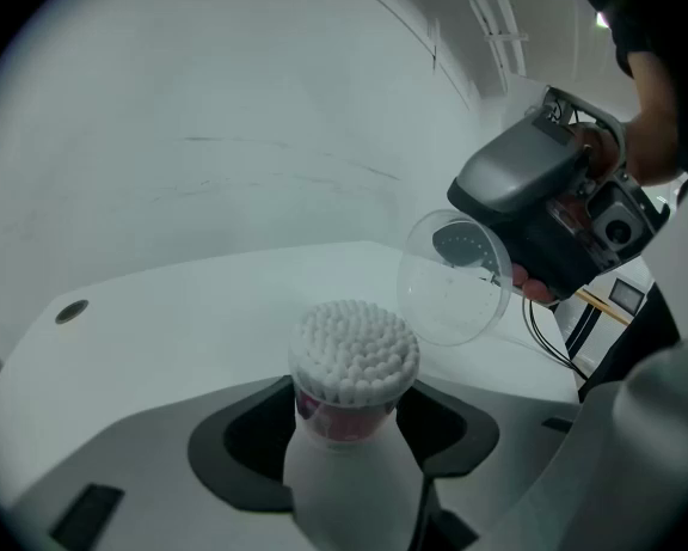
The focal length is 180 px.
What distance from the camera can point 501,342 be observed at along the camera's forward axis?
207 millimetres

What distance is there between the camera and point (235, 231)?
0.536 metres

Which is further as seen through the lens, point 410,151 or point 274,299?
point 410,151

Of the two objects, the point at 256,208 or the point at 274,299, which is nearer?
the point at 274,299

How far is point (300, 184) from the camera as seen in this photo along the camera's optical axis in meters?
0.621

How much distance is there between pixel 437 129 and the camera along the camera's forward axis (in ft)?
3.325

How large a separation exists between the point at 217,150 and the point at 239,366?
59.9 centimetres

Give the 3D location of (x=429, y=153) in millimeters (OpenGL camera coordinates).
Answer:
(576, 837, -1043)

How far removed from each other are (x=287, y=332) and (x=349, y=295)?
12.0cm

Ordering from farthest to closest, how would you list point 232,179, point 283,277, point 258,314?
point 232,179 → point 283,277 → point 258,314

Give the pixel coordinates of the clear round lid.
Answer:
(452, 294)

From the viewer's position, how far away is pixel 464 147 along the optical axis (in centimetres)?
129.7

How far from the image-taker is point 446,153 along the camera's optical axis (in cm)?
118.1

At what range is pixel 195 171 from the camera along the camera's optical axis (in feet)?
1.293

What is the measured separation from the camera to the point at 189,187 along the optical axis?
1.310ft

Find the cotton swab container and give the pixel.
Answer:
(352,368)

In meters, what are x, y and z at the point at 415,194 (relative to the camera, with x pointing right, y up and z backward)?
(0.463, 0.537, -1.093)

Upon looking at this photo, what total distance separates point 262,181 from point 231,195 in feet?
0.365

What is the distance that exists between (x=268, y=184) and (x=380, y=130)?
2.009 ft
